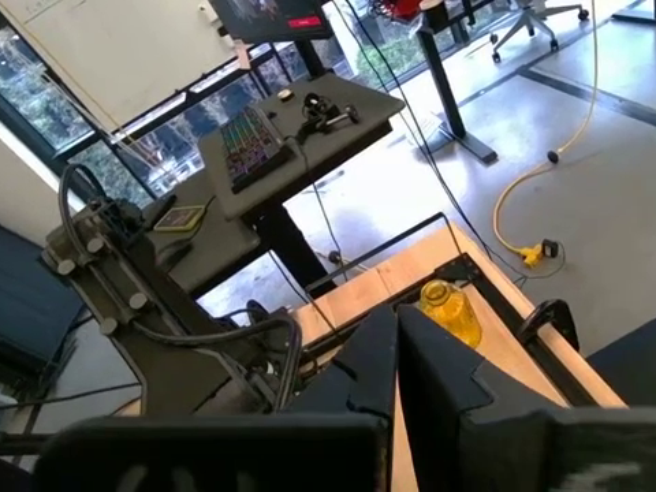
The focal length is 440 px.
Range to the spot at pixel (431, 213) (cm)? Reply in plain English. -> Close to 219 centimeters.
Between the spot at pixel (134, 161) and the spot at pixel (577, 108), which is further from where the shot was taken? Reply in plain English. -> The spot at pixel (134, 161) is further.
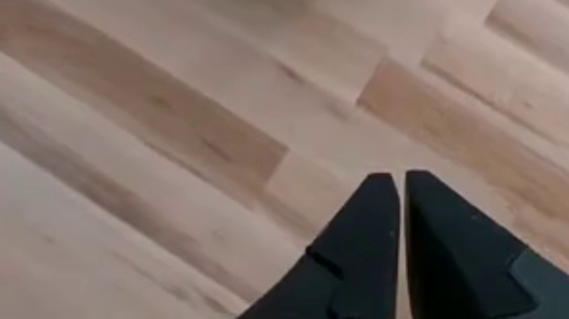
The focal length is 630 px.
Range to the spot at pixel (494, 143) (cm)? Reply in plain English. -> Close to 38 centimeters.
